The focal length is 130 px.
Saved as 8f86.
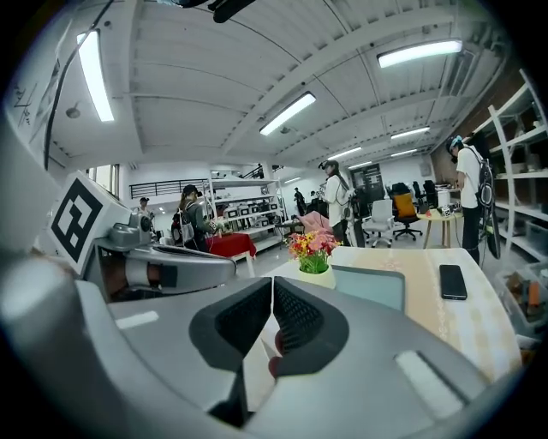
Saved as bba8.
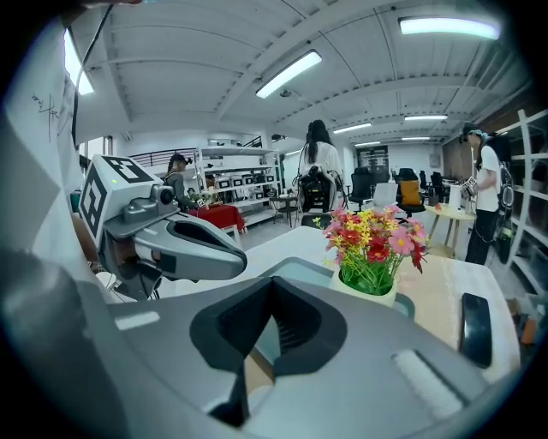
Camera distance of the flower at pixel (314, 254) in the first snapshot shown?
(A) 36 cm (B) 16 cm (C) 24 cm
A
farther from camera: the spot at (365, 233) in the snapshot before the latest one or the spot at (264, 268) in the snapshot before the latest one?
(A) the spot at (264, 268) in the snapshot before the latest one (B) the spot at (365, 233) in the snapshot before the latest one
B
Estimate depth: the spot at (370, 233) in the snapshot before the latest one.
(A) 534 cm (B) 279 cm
B
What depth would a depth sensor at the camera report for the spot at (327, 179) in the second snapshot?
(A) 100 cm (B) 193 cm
A
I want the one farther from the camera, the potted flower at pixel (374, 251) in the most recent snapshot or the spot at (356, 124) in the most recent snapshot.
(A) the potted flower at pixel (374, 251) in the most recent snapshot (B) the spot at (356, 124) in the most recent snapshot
B
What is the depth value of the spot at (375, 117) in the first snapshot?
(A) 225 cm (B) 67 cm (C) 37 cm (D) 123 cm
A
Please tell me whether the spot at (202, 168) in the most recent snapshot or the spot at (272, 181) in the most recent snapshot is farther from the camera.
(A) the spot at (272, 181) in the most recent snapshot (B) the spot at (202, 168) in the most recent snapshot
A
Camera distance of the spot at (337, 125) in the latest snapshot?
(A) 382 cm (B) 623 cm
A
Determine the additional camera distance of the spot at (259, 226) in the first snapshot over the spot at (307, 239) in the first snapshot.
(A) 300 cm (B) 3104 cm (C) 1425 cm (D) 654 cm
A
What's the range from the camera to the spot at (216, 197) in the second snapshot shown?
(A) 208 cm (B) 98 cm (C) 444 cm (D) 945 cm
A
